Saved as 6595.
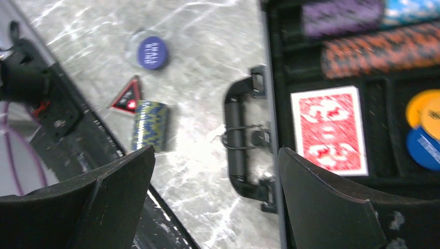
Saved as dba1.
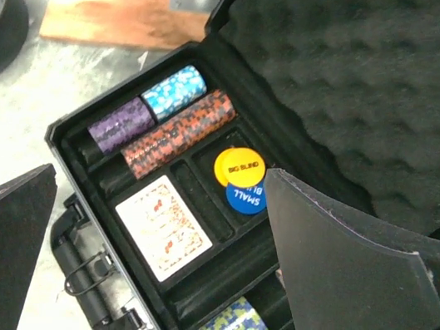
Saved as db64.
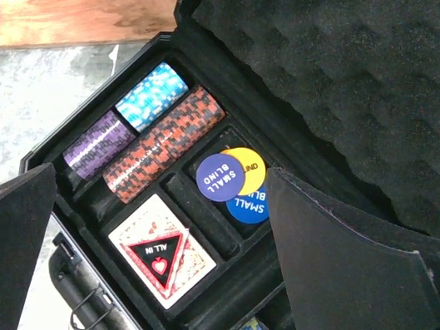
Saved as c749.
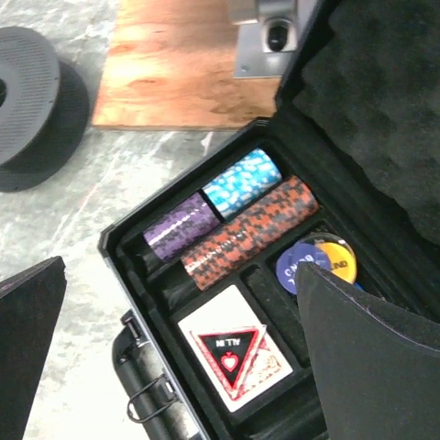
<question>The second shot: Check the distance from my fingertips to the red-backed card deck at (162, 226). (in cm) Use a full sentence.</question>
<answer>From the end effector fingertips to the red-backed card deck at (162, 226) it is 24.7 cm.</answer>
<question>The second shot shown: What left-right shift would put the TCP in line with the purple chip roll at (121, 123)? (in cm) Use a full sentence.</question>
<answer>In the left-right direction, the purple chip roll at (121, 123) is displaced from the claw by 5.2 cm left.</answer>
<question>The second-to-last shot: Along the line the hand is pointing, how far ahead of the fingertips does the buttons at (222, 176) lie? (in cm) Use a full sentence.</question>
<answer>Looking down the gripper's axis, the fingertips are behind the buttons at (222, 176) by 11.3 cm.</answer>
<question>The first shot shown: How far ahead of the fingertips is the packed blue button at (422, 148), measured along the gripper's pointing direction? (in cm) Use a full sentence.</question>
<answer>Only counting the approach direction, the packed blue button at (422, 148) is forward of the fingertip plane by 4.2 cm.</answer>
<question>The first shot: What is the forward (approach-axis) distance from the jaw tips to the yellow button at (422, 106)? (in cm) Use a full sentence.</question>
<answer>The approach depth from the fingertips to the yellow button at (422, 106) is about 7.5 cm.</answer>
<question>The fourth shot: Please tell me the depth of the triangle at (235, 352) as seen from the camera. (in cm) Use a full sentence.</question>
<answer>In camera coordinates, the triangle at (235, 352) has a depth of 34.8 cm.</answer>
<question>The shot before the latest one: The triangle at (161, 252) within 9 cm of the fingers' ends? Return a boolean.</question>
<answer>False</answer>
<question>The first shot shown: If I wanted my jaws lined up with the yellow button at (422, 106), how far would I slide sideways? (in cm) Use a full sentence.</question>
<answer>Measured sideways from the fingers, the position of the yellow button at (422, 106) is 20.4 cm right.</answer>
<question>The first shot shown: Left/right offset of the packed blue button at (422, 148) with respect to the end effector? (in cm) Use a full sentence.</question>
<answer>Relative to the jaws, the side-to-side position of the packed blue button at (422, 148) is 20.2 cm right.</answer>
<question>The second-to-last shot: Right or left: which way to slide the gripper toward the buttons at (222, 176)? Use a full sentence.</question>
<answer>In the photo, the buttons at (222, 176) are found to the right of the gripper.</answer>
